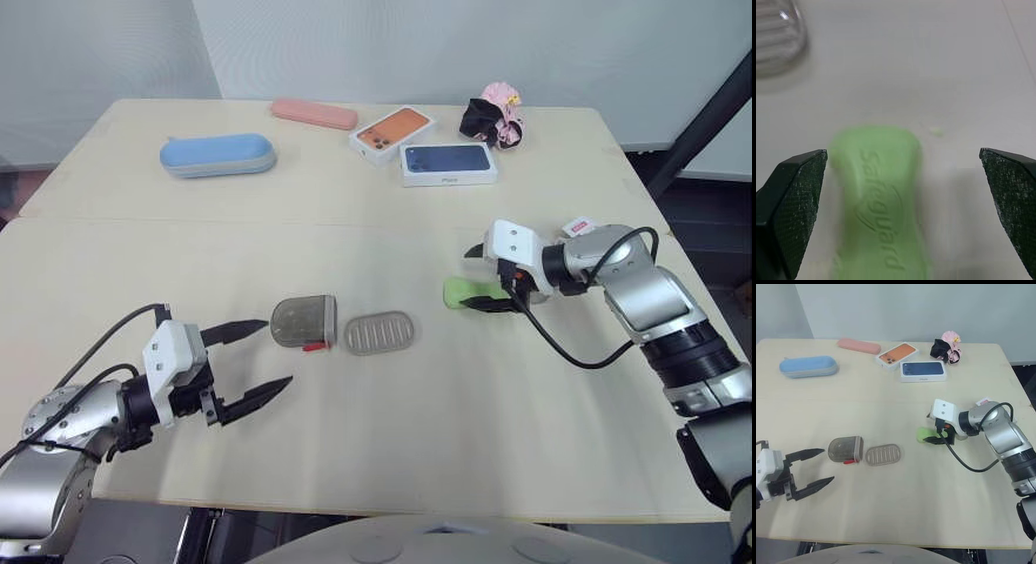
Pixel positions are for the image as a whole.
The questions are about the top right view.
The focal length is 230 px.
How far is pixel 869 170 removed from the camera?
114 millimetres

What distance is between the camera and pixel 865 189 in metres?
0.111

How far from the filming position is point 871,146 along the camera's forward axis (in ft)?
0.396

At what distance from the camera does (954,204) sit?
0.133 metres

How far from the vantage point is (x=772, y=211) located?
57 millimetres

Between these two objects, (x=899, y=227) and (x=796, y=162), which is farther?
(x=899, y=227)

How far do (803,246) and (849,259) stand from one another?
0.036 meters

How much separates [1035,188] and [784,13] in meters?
0.190

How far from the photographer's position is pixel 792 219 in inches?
2.58

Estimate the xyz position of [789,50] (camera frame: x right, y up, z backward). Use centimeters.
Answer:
(-7.5, 6.3, -15.6)

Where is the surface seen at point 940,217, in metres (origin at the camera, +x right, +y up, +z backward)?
(0.024, -0.043, -0.129)

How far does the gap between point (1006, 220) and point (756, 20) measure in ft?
0.644

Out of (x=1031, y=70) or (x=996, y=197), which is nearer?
(x=996, y=197)

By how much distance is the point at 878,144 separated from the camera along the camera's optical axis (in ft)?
0.401

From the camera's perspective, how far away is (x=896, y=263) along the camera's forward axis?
10.1cm

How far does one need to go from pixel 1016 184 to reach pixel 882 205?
0.058 m

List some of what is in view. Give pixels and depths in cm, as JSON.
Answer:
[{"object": "soap bar", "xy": [878, 199], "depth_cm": 11.0}]

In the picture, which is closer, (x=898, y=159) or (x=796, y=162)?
(x=796, y=162)
